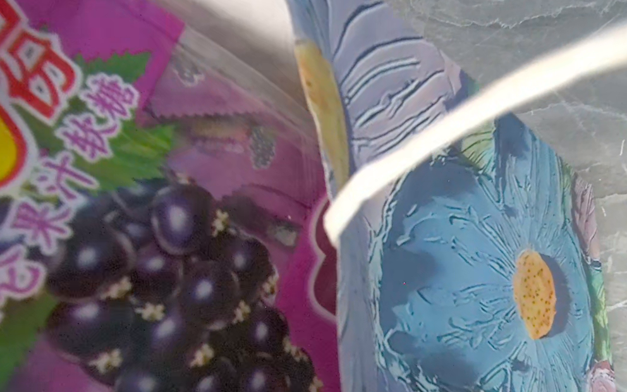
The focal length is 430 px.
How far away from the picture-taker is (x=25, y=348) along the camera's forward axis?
0.080m

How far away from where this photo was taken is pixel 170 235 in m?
0.097

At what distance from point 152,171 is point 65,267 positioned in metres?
0.026

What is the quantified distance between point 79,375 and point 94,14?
0.072m

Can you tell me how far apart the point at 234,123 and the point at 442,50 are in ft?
1.079

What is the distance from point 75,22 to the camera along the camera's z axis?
100 millimetres

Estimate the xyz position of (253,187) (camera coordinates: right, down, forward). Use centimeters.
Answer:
(-1.5, -0.1, 11.2)

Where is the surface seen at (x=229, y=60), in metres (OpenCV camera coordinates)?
(-0.022, -0.033, 0.122)

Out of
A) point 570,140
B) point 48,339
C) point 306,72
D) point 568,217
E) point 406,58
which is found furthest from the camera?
point 570,140

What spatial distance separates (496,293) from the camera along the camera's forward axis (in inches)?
6.34

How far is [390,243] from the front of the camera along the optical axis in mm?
126

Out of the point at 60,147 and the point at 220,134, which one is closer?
the point at 60,147

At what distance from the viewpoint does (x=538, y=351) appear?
176 millimetres

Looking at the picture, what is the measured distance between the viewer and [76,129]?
0.311 ft

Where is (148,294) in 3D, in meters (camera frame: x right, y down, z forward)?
(-0.034, 0.020, 0.092)

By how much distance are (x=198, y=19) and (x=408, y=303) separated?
3.69 inches

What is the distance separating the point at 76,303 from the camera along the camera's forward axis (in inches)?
3.36

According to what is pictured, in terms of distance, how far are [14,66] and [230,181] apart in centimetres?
4.5

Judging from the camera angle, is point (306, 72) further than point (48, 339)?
Yes

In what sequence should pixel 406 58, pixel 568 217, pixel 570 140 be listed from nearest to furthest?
pixel 406 58
pixel 568 217
pixel 570 140

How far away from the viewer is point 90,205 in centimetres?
9.1

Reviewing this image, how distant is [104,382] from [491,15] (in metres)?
0.403

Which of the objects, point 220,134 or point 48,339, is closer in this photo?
point 48,339
